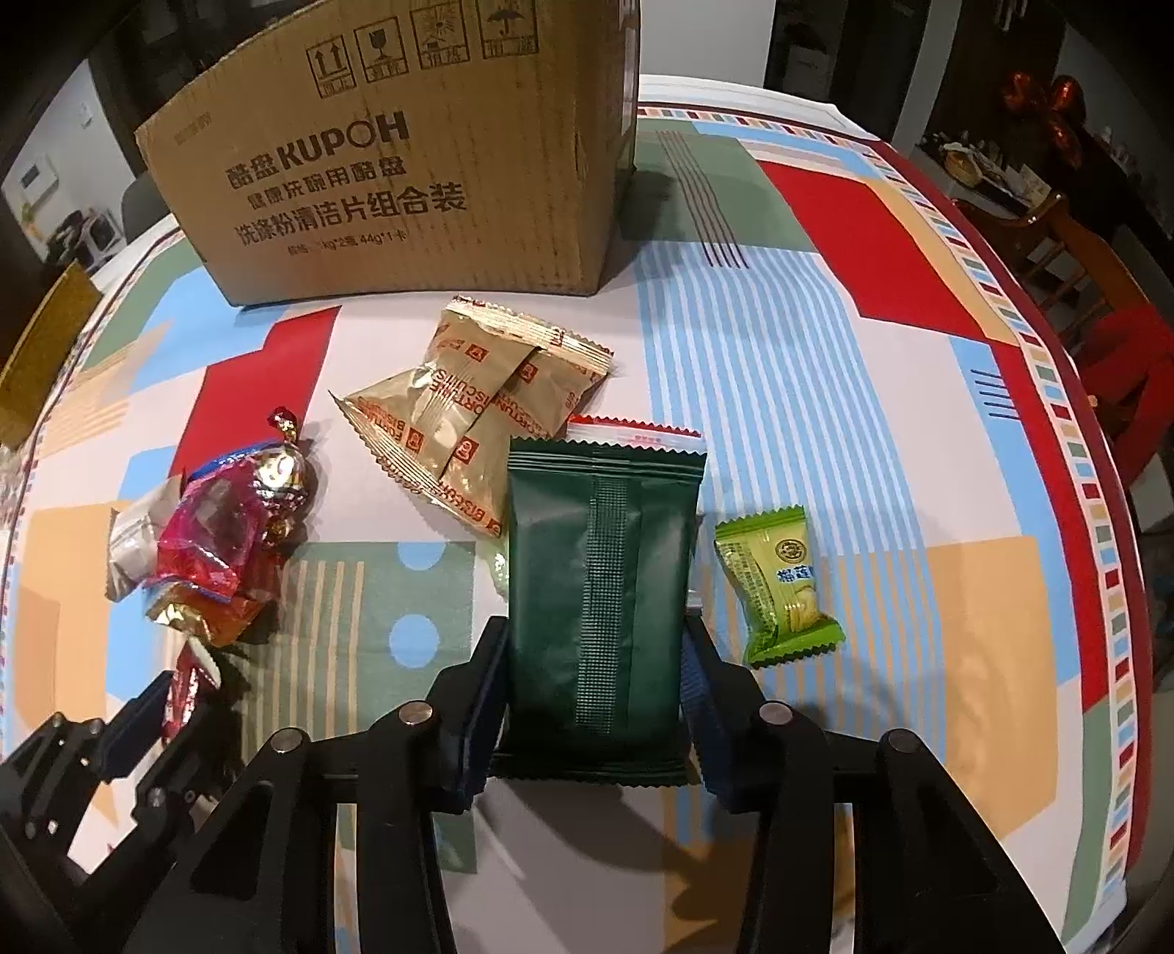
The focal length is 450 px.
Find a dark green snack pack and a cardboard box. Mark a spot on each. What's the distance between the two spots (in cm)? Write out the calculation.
Dark green snack pack: pixel (605, 518), depth ≈ 11.5 cm
Cardboard box: pixel (422, 200), depth ≈ 13.5 cm
Gap across the image ≈ 13.8 cm
Depth gap = 13.5 − 11.5 = 2.0 cm
Distance = √(gap across the image² + depth gap²) = √(13.8² + 2.0²) = 13.9 cm
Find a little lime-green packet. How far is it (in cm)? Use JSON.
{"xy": [764, 551], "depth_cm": 12.8}
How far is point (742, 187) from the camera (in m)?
0.231
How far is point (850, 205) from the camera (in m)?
0.230
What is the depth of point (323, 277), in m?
0.176
